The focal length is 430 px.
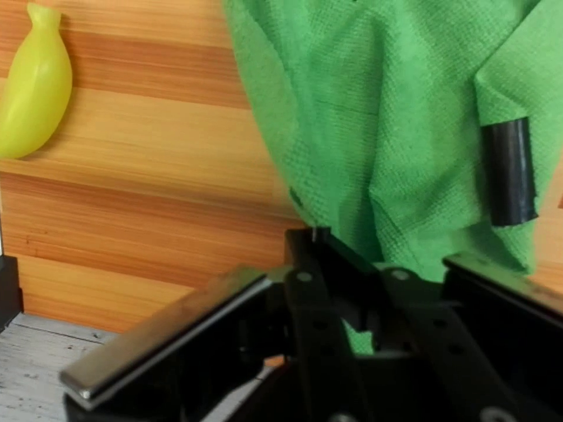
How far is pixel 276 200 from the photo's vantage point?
0.257m

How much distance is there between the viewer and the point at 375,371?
94 millimetres

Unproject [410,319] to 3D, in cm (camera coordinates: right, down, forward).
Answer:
(2.9, 2.5, 10.1)

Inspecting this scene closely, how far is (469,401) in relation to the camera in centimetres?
7.5

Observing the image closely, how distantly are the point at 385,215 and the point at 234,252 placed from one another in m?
0.098

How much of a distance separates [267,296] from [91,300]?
0.223m

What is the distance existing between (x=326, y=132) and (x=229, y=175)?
6.5 centimetres

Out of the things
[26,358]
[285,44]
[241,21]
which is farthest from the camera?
[26,358]

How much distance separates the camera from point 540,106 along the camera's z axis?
206 mm

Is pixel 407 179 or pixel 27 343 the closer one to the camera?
pixel 407 179

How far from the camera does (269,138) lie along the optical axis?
0.169 m

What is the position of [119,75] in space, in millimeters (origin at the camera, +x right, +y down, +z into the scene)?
(-92, -78, 240)

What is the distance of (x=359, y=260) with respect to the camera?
143mm

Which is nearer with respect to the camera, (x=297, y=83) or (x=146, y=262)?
(x=297, y=83)

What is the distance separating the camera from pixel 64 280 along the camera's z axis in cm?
29.4

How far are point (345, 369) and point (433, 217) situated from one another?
0.511ft

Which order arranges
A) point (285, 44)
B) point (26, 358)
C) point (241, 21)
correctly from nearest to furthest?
point (241, 21), point (285, 44), point (26, 358)

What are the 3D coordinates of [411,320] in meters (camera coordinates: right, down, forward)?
(0.029, 0.025, 0.101)

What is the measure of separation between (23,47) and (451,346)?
0.789ft

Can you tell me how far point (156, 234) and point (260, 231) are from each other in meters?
0.069

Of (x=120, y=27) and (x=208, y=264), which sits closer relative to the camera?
(x=120, y=27)

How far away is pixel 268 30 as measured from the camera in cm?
19.6

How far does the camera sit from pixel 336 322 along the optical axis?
0.327 feet
